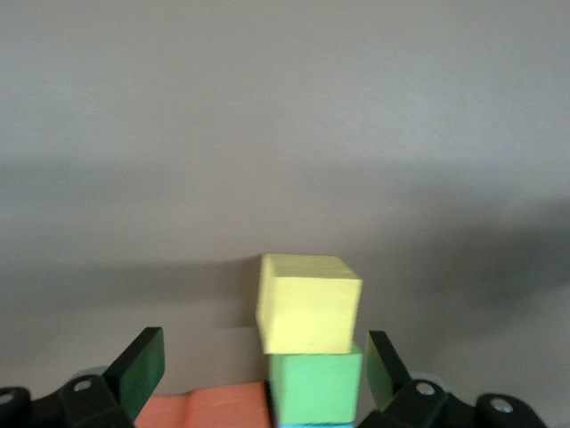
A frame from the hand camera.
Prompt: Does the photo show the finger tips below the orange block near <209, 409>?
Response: No.

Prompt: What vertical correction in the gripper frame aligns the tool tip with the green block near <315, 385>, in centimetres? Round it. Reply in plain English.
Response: The gripper's vertical error to the green block near <315, 385>, expressed in its own frame, is 6 cm down.

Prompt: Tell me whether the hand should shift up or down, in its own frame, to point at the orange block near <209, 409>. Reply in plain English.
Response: For pointing at the orange block near <209, 409>, the required vertical shift in the tool frame is down.

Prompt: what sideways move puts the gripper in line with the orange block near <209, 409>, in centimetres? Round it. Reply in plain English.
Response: For the fingers to line up with the orange block near <209, 409>, the hand should shift 6 cm left.

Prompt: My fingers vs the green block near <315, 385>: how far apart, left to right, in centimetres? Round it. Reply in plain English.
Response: The off-center distance of the green block near <315, 385> from the gripper centerline is 3 cm right.

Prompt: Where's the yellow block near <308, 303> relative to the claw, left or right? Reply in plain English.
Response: With respect to the fingers, the yellow block near <308, 303> is located on the right.

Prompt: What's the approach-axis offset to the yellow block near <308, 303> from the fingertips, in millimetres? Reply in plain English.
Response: The fingertips would draw level with the yellow block near <308, 303> after a forward move of 65 mm.

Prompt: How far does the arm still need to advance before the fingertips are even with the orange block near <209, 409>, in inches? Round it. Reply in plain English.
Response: The fingertips would draw level with the orange block near <209, 409> after a forward move of 4 in.

